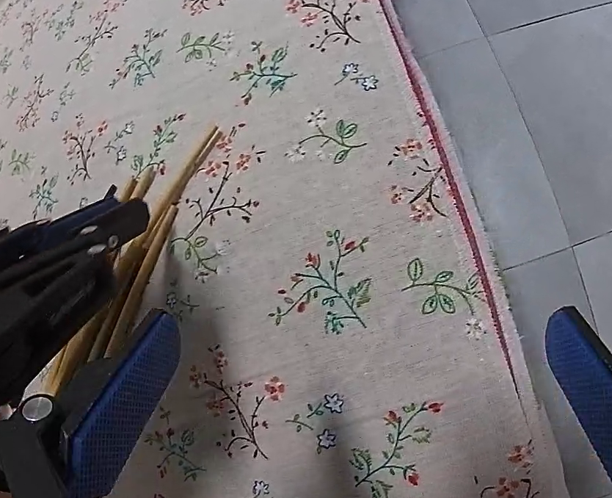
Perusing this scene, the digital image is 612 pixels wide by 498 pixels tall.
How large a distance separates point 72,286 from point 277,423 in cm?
11.4

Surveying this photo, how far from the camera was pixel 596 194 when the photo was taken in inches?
16.91

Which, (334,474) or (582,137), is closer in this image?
(334,474)

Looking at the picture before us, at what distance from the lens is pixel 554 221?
447 millimetres

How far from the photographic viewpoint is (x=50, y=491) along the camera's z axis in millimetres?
56

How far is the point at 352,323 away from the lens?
19.3 centimetres

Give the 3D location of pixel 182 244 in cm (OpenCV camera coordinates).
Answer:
(-6.6, -0.1, 23.7)

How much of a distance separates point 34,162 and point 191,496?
27.1 centimetres

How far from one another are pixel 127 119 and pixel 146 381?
8.95 inches

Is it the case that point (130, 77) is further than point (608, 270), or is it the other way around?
point (608, 270)

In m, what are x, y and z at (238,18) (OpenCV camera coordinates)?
(-0.046, -0.142, 0.256)

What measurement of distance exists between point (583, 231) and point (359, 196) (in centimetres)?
36.1

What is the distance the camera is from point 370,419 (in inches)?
7.19

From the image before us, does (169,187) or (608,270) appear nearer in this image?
(169,187)

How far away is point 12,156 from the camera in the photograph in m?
0.33

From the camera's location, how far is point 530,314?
17.57 inches

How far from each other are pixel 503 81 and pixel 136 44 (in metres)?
0.42

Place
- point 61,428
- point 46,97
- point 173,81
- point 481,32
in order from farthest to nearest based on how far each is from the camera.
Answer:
point 481,32 > point 46,97 > point 173,81 > point 61,428

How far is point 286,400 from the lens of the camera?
0.20 m

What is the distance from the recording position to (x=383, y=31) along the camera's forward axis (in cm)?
21.4

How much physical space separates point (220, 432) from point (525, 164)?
0.43 m

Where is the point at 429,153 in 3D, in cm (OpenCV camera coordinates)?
(5.5, -4.2, 19.3)

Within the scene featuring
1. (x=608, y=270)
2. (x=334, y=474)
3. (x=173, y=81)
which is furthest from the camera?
(x=608, y=270)
